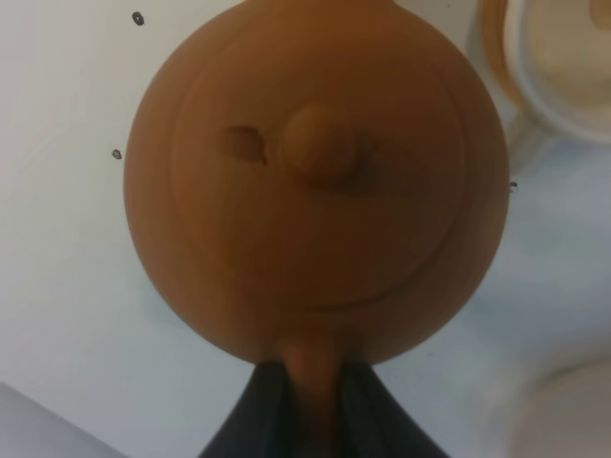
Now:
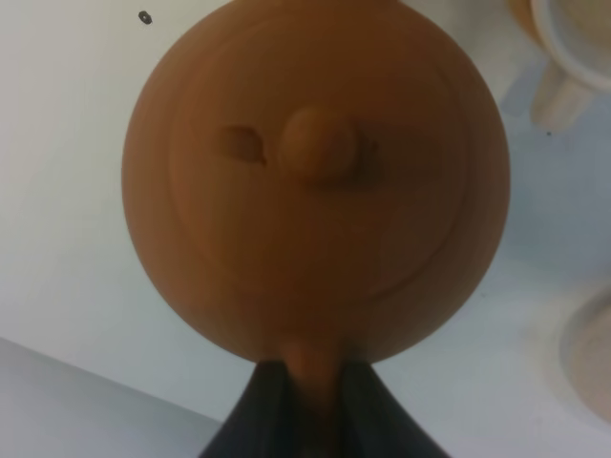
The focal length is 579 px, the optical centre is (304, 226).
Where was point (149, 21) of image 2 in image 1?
[141, 22]
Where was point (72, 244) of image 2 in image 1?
[17, 241]
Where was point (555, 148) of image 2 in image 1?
[513, 209]
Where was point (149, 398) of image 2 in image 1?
[64, 426]
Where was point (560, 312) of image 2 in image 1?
[502, 389]
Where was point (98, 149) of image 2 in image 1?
[65, 143]
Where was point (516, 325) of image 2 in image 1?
[457, 398]
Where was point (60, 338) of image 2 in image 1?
out of view
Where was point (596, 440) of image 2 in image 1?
out of view
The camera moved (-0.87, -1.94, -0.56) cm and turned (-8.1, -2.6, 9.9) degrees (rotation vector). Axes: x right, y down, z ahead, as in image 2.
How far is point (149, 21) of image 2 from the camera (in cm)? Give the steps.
In image 1: (141, 22)
Lens distortion: small
With the camera's turn undone = (141, 22) rotated by (8.1, 2.6, -9.9) degrees = (119, -40)
Shift in y = -40 - 21 = -61 px
Pixels from centre = -40 - 226 = -266 px
Depth = (focal length * move down - pixels from centre * move ahead) / shift = (579 * (-1.94) - (-266) * (-0.56)) / (-61) = (-1123.26 - 148.96) / (-61) = -1272.22 / (-61) = 20.9 cm
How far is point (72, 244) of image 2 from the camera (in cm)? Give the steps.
In image 1: (17, 241)
Lens distortion: small
With the camera's turn undone = (17, 241) rotated by (8.1, 2.6, -9.9) degrees = (49, 206)
Shift in y = 206 - 244 = -38 px
Pixels from centre = 206 - 226 = -20 px
Depth = (focal length * move down - pixels from centre * move ahead) / shift = (579 * (-1.94) - (-20) * (-0.56)) / (-38) = (-1123.26 - 11.2) / (-38) = -1134.46 / (-38) = 29.9 cm
